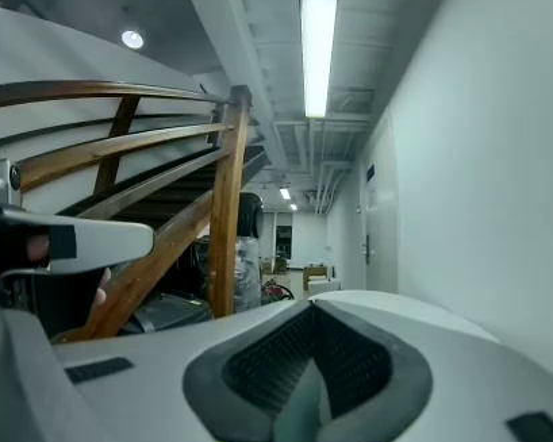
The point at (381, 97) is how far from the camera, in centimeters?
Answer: 123 centimeters.
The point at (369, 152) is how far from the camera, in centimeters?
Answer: 163 centimeters.
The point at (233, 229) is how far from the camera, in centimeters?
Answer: 134 centimeters.
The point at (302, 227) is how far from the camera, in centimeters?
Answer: 391 centimeters.
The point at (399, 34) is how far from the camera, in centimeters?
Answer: 80 centimeters.
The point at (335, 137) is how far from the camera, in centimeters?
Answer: 199 centimeters.
